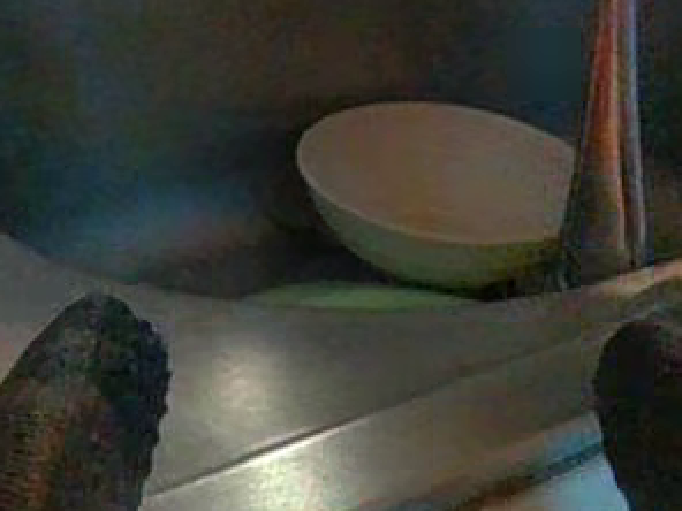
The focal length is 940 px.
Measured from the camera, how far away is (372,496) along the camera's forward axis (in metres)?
0.125

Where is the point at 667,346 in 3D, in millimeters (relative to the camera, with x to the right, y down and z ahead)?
(32, 9, 94)

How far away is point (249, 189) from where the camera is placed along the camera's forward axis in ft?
1.828

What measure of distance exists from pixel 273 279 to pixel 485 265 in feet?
0.380

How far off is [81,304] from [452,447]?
60mm

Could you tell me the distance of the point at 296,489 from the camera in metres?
0.126

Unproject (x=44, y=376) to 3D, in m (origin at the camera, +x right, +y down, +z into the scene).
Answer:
(-0.027, 0.011, 0.082)

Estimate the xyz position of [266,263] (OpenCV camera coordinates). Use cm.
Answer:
(-4.3, 0.6, 52.5)

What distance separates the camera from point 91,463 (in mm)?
78

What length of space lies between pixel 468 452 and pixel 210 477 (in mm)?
37

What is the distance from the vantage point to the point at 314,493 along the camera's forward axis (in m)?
0.125

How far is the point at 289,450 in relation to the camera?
13.2 centimetres

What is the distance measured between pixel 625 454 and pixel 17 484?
0.063m

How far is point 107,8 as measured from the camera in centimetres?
47.0

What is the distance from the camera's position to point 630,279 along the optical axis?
0.183 metres

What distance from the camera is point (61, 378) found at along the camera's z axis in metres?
0.082

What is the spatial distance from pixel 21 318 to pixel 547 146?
44.7cm

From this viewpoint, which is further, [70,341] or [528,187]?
[528,187]
